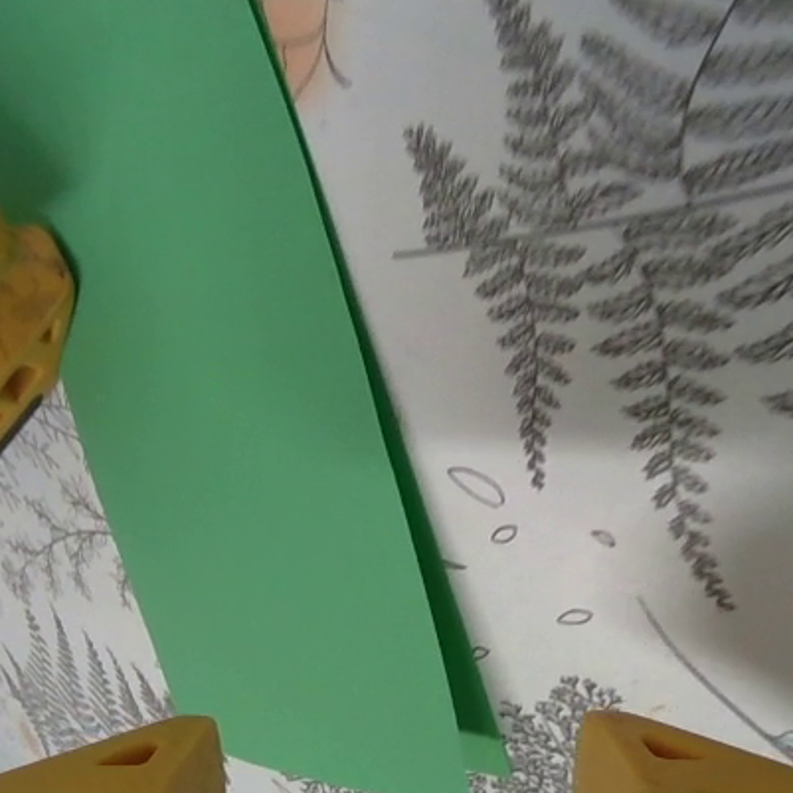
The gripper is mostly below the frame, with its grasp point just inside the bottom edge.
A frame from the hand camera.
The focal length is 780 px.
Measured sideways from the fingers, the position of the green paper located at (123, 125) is two inches to the left.
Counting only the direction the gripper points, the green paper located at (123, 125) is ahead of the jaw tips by three inches.
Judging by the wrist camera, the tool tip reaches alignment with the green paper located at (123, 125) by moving up.
